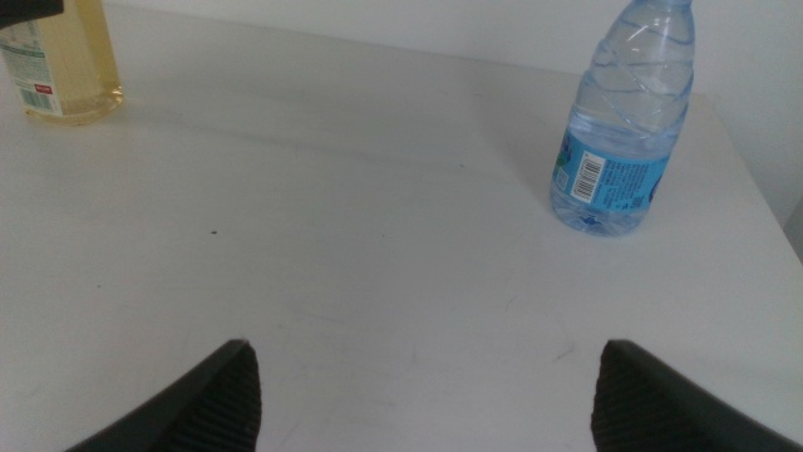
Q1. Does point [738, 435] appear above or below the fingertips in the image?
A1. below

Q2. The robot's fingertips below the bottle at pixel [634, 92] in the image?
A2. yes

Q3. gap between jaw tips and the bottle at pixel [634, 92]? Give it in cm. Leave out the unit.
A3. 25.8

